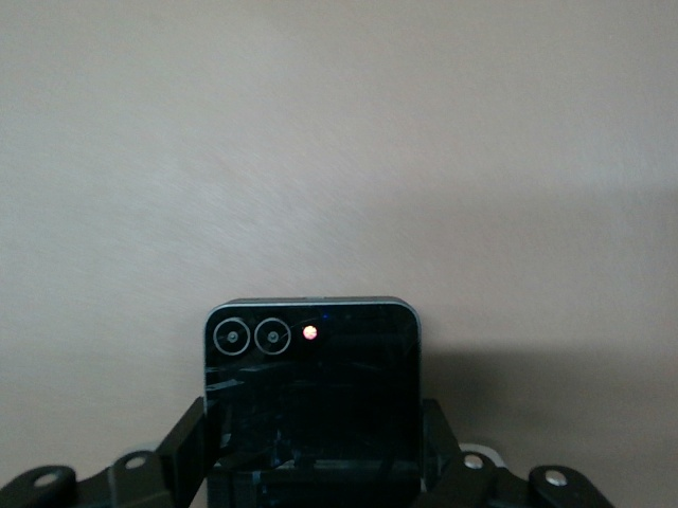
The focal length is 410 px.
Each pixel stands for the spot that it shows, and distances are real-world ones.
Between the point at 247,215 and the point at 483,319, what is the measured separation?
4.09 inches

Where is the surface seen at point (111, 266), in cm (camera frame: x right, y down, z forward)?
(-9.3, 0.3, 16.5)

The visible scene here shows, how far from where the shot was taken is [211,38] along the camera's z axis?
172mm

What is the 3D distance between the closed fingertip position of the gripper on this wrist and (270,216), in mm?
82

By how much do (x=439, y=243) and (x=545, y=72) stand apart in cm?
8.6

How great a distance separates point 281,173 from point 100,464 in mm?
135

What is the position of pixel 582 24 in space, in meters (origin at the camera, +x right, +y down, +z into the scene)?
(0.102, -0.100, 0.173)

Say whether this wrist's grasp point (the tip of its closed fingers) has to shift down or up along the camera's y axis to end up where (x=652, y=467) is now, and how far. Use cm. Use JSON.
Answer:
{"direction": "down", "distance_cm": 2.0}

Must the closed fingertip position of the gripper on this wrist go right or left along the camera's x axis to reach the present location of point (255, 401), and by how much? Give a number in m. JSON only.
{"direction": "left", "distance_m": 0.018}

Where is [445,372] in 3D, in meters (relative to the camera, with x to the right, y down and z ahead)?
(0.041, 0.045, 0.163)

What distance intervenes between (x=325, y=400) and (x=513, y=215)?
104 millimetres

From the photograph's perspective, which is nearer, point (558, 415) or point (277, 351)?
point (277, 351)

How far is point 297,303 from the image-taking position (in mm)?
135

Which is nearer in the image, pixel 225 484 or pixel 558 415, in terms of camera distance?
pixel 225 484

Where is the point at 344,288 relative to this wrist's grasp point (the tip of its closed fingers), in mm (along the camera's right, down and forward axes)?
(11, -50, 0)

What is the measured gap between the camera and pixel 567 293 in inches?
6.50

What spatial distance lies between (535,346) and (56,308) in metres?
0.193

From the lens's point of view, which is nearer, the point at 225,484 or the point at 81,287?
the point at 225,484

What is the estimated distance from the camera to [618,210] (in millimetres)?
168

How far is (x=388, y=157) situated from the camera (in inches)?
6.64

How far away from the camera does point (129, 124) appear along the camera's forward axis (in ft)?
0.555

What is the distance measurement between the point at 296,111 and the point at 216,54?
4.2 centimetres

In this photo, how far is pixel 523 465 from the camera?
0.160 metres

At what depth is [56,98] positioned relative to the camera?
170 mm

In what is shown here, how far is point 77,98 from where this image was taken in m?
0.170
